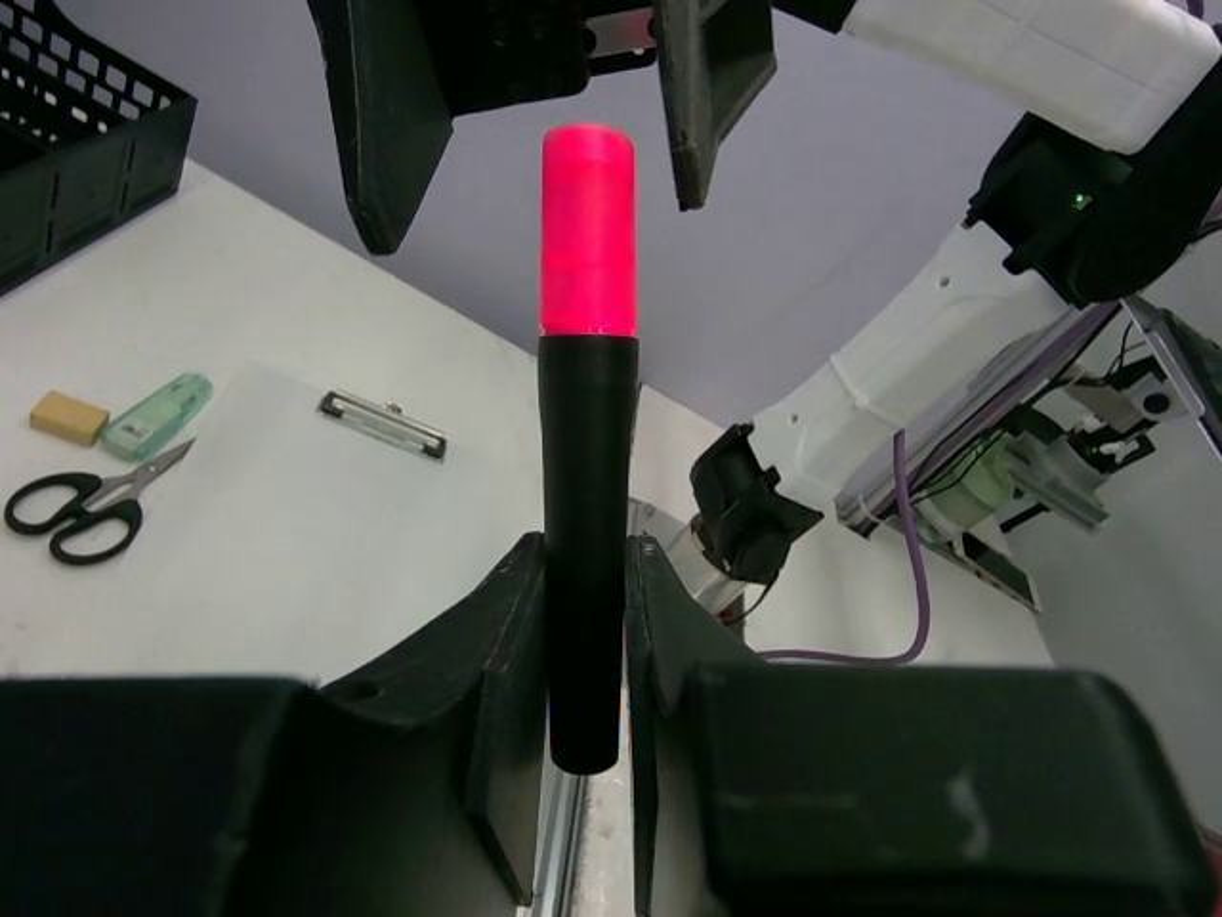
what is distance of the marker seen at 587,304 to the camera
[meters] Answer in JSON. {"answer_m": 0.12}
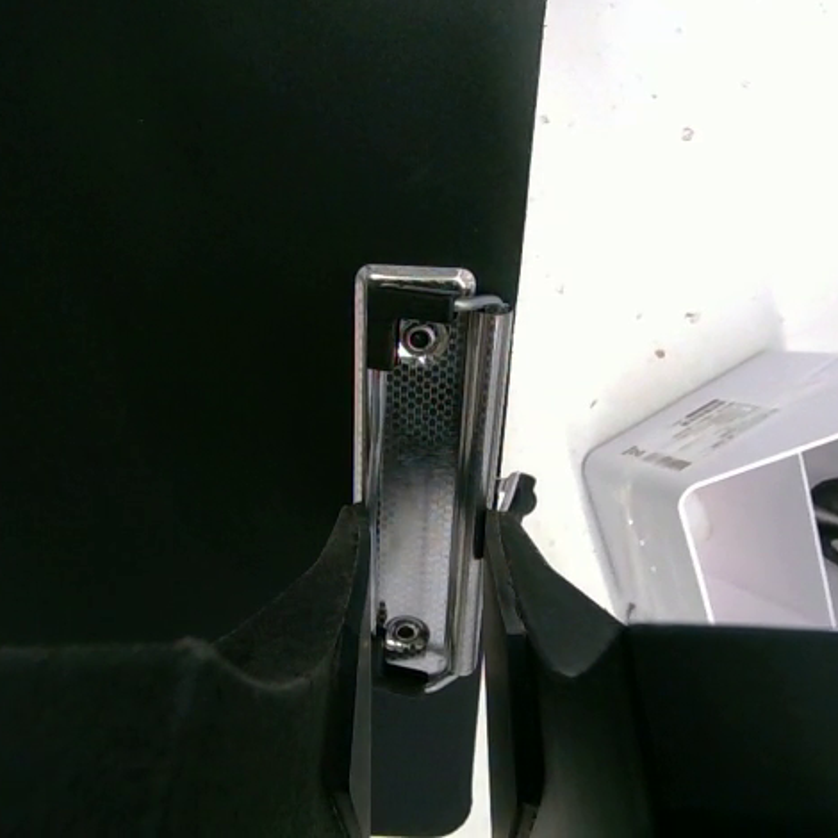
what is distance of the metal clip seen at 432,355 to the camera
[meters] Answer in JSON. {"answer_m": 0.13}
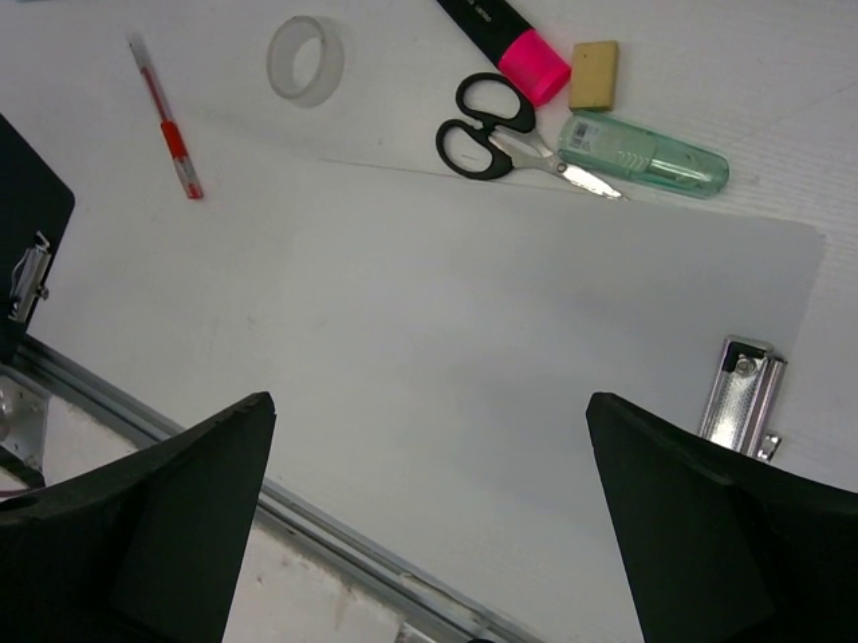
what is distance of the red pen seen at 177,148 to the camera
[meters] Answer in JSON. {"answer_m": 0.41}
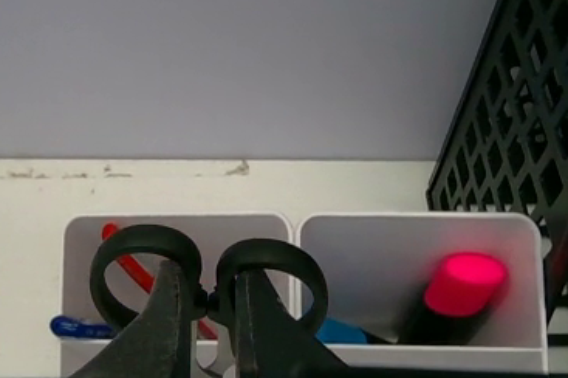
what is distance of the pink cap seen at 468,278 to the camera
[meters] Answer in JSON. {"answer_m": 0.26}
